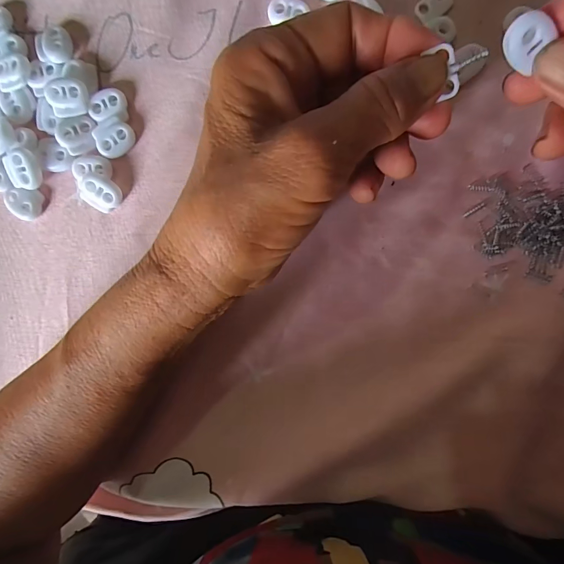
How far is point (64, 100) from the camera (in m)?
0.203
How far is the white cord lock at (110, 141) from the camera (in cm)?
21.0
